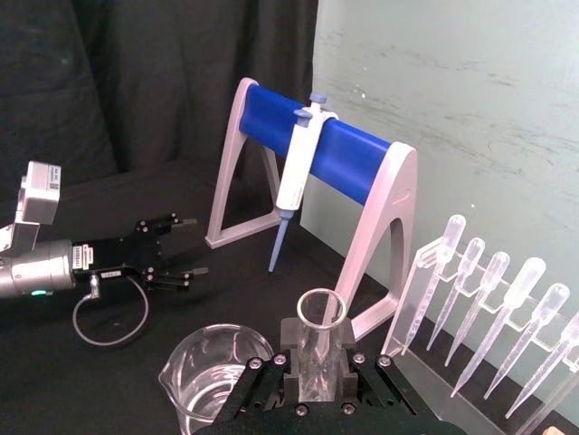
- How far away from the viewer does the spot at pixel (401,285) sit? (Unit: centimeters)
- ~48.9 centimeters
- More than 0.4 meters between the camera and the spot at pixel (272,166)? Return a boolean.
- true
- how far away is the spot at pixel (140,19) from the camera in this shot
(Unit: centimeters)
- ~68.5 centimeters
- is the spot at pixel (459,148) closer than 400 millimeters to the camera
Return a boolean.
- false
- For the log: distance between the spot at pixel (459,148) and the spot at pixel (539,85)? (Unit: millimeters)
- ~167 millimeters
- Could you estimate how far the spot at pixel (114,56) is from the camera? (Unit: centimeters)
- ~69.9 centimeters
